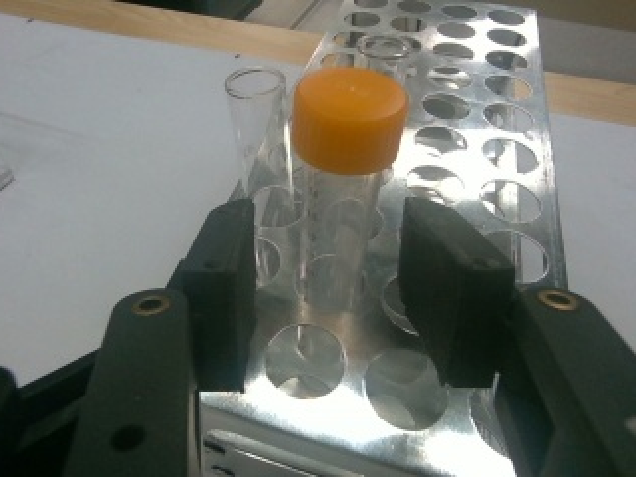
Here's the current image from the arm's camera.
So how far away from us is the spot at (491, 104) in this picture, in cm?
Looks like 17.4 cm.
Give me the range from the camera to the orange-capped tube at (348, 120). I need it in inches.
About 2.9 in.
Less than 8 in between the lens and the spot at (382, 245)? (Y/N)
Y.
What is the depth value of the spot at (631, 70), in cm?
Approximately 176.6 cm.
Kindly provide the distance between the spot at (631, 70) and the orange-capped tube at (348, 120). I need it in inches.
It comes to 86.4 in.
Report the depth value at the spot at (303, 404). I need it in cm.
The depth is 9.5 cm.
